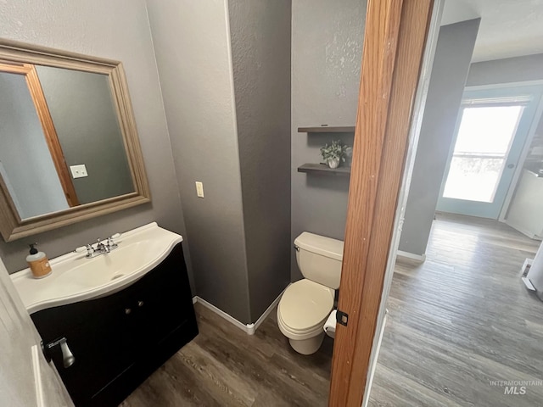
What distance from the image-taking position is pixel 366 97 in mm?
438

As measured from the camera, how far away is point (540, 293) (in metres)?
1.88

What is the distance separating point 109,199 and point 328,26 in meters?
1.75

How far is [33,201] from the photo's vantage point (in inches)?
41.3

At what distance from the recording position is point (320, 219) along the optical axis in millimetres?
1742

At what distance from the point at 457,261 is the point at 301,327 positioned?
7.55ft

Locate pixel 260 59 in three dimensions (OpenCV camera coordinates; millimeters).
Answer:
(-68, -852, 1252)

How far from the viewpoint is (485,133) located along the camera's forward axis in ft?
11.1

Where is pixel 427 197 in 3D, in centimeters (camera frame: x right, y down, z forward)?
(168, -6, 228)

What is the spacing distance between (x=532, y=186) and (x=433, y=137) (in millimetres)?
2429

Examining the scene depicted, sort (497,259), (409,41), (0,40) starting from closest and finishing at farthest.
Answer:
(409,41)
(0,40)
(497,259)

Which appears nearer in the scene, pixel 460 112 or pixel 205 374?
pixel 205 374

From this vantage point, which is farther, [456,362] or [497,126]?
[497,126]

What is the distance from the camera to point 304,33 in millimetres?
1430

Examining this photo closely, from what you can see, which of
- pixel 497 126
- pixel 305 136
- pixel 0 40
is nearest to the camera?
pixel 0 40

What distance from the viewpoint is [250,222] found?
56.0 inches

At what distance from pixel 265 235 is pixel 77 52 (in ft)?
4.90

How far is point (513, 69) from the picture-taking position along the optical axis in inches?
116

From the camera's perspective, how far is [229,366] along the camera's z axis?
1.44 m

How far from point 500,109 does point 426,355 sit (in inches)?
151

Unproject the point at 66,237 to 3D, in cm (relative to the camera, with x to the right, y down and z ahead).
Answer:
(-115, 19, 119)

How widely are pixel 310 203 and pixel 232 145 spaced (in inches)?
33.1
